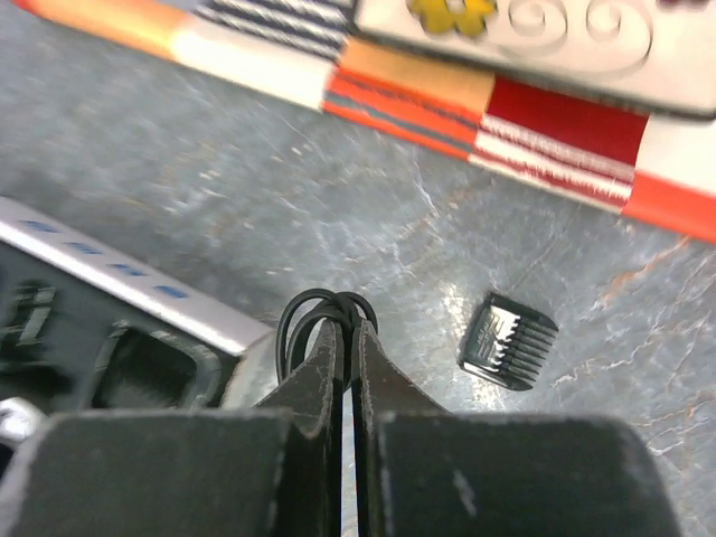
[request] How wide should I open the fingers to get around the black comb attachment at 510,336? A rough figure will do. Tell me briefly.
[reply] roughly 5 centimeters
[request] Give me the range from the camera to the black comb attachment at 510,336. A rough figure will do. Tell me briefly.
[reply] Close to 26 centimeters.
